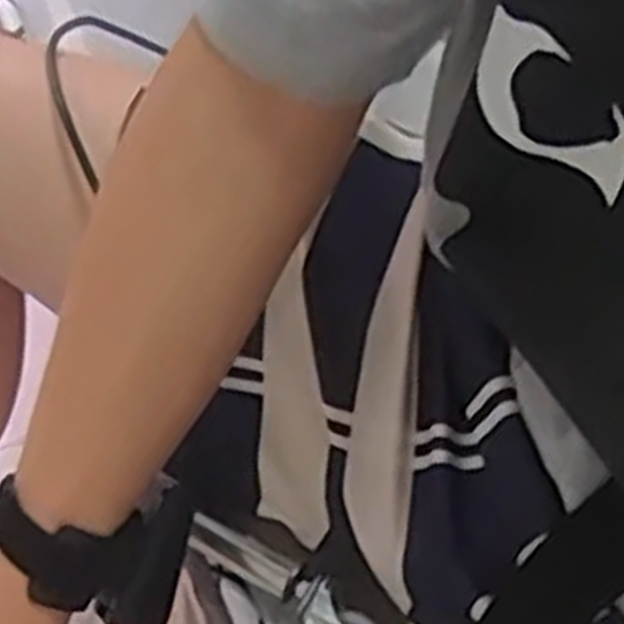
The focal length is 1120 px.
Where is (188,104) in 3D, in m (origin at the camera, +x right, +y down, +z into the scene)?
(-0.043, -0.070, 0.396)

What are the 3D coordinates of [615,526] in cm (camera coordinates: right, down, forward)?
(10.3, 7.3, 38.5)

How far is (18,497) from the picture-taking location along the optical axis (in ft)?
1.399

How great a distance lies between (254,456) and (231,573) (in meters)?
0.062

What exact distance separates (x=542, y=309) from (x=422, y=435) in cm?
11.8

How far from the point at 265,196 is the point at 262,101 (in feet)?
0.106

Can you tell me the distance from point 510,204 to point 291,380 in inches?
6.98

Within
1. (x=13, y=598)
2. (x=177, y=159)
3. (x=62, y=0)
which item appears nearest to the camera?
(x=177, y=159)

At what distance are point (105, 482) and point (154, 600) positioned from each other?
0.262 ft

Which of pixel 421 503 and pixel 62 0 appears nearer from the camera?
pixel 421 503

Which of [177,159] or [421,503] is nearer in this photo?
[177,159]

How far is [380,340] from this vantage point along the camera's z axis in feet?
1.643

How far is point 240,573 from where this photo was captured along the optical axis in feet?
1.792

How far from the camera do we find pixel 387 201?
1.771ft

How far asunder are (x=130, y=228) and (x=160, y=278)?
21 millimetres

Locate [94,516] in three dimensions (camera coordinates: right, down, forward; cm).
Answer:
(-8.5, 8.0, 42.9)

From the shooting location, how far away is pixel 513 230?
0.392 meters

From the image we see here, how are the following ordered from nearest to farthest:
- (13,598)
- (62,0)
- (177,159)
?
(177,159), (13,598), (62,0)

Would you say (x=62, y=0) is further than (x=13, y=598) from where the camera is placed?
Yes

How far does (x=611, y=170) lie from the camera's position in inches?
13.56

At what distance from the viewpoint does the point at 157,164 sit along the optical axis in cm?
39.8

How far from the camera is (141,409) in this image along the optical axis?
41.5cm

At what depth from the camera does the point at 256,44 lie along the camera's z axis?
1.223ft
